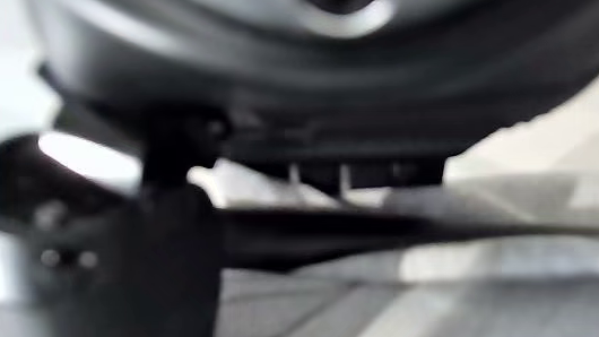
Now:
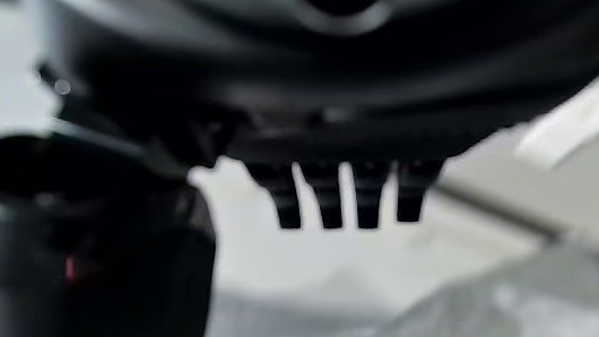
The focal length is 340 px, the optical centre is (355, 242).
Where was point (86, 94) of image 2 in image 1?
on the gripper
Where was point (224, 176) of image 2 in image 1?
hidden
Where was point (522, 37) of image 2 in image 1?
on the gripper
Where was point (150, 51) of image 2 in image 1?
on the gripper
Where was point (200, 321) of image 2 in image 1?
on the gripper
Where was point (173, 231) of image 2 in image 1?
on the gripper
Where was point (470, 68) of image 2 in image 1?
on the gripper
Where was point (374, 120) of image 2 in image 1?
on the gripper
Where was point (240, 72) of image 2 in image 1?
on the gripper
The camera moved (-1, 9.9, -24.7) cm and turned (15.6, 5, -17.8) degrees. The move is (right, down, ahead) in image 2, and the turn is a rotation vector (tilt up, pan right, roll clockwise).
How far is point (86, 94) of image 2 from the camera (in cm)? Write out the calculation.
Match in image 1: it moves with the camera, so can't triangulate
Depth by eye ≈ 5.3 cm
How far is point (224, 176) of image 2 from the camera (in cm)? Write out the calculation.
Match in image 1: hidden, so can't triangulate
Depth by eye ≈ 66.6 cm
